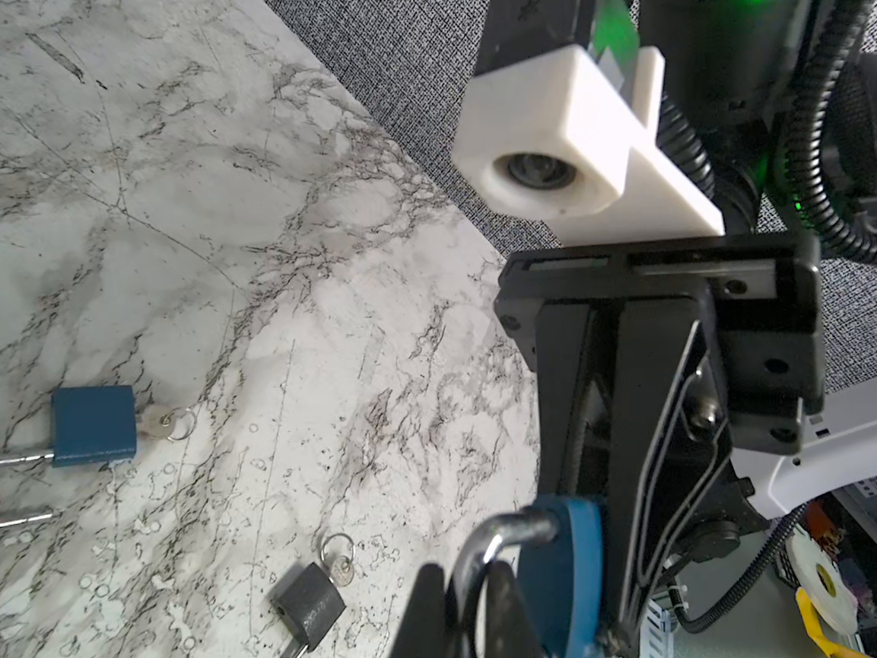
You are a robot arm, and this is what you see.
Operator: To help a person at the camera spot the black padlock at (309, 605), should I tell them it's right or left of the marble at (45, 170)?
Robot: right
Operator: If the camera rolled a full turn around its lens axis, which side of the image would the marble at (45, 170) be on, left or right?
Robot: left
